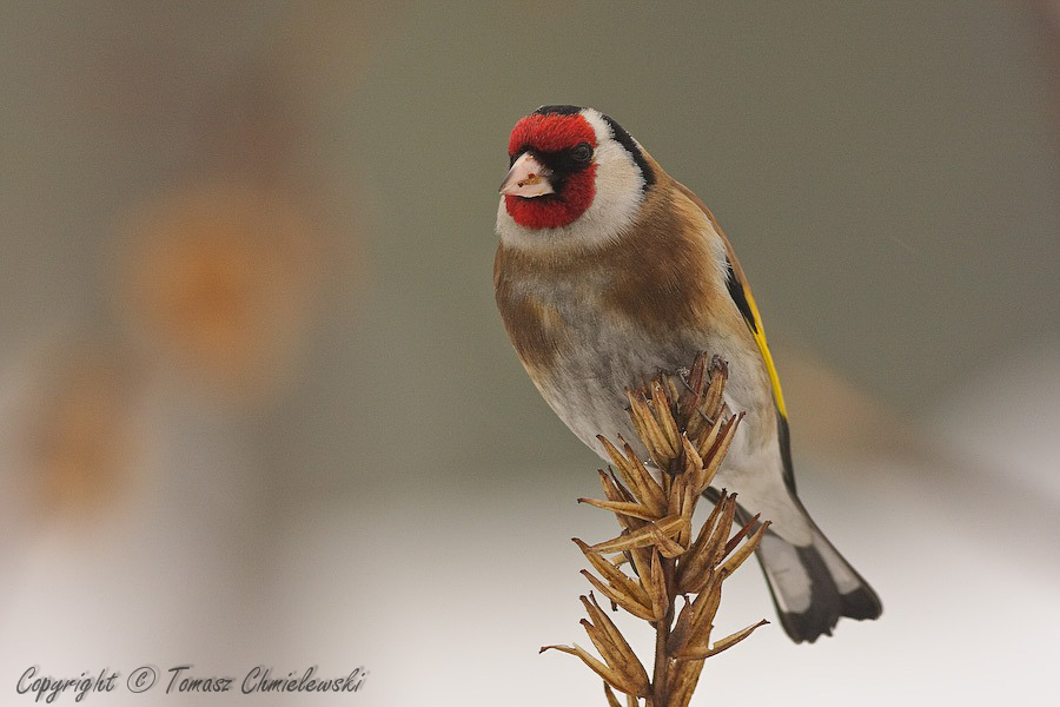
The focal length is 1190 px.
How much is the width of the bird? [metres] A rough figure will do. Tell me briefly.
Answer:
It's about 0.04 m across.
